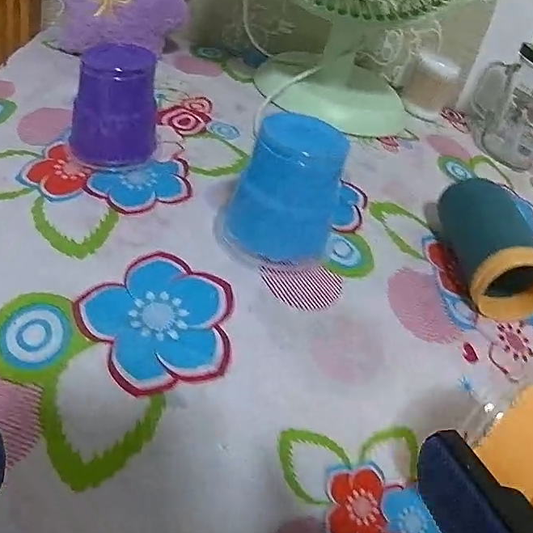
**Question:** If a laser pointer held at the purple cup at (114, 111) put its dot on the blue cup at (276, 217), in which direction across the image was it shining, left or right?
**Answer:** right

**Question:** If a tape measure were stretched from the blue cup at (276, 217) to the purple cup at (114, 111), which way would it unroll in the image, left or right?
**Answer:** left

**Question:** If the photo is trimmed a little at a time from the top, which of the blue cup at (276, 217) or the purple cup at (114, 111) gets cut off first?
**Answer:** the purple cup

**Question:** Which of the blue cup at (276, 217) or the purple cup at (114, 111) would a wiper moving downward from the image's top border reach sooner?
**Answer:** the purple cup

